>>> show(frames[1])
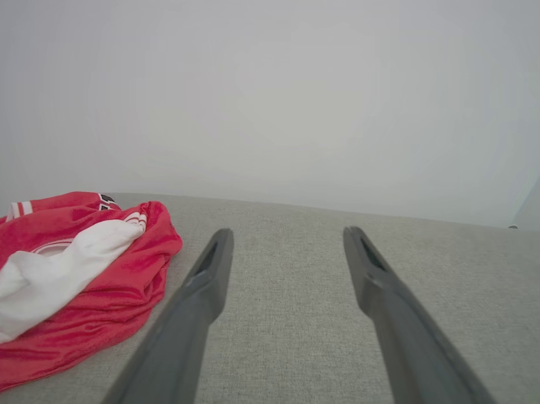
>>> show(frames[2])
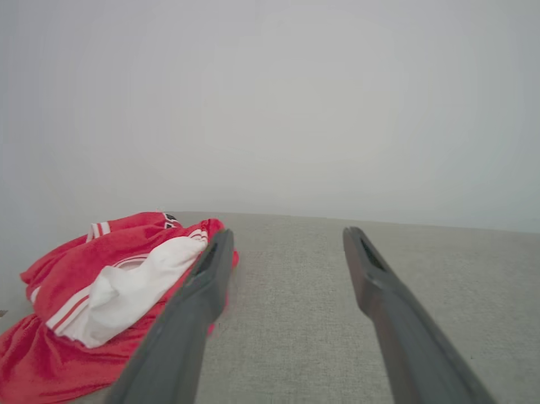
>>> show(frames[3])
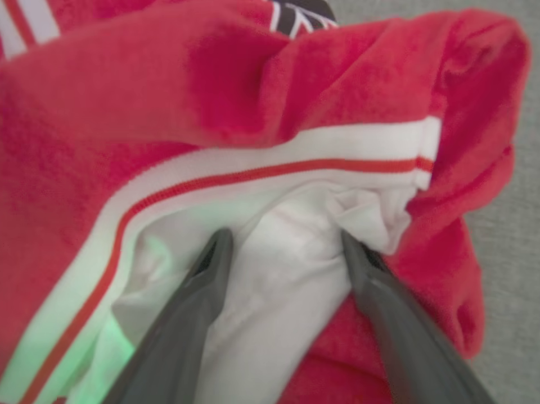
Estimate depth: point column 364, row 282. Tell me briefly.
7.7 centimeters, roughly.
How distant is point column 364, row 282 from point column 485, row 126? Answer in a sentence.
It's about 5.5 centimeters.
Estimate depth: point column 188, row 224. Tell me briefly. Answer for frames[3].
9.8 centimeters or so.
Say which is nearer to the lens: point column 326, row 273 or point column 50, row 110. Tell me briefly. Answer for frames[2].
Going with point column 326, row 273.
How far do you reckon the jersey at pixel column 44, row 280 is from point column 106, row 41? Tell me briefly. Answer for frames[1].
Looks like 45.0 centimeters.
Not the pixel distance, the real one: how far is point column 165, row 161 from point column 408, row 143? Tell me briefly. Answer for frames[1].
Somewhere around 52.2 centimeters.
